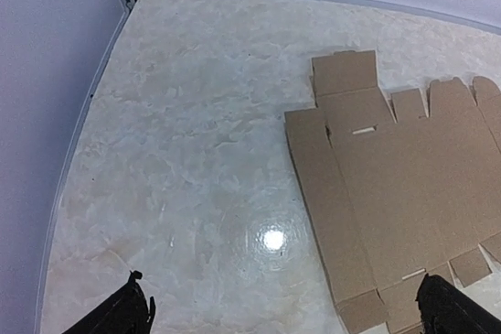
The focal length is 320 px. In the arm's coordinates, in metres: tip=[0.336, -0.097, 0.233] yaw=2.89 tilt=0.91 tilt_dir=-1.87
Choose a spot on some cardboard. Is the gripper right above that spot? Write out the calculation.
Cardboard: pixel (409, 186)
Where the gripper would land: (267, 290)
Offset right in the image ≈ 0.163 m
Offset up in the image ≈ 0.107 m
Image right, in the arm's axes = (cos(yaw), sin(yaw)) = (cos(2.89), sin(2.89)) = (-0.969, 0.249)
Image up, in the arm's axes = (-sin(yaw), cos(yaw)) = (-0.249, -0.969)
Move = offset right * image right + offset up * image up = 0.163 * (-0.969, 0.249) + 0.107 * (-0.249, -0.969) = (-0.185, -0.063) m
Target = tip + move = (0.336, -0.097) + (-0.185, -0.063) = (0.151, -0.160) m
Distance to move = sqrt((-0.185)^2 + (-0.063)^2) = 0.195 m
Lined up (within 0.02 m)? 0.195 >= 0.02, so no
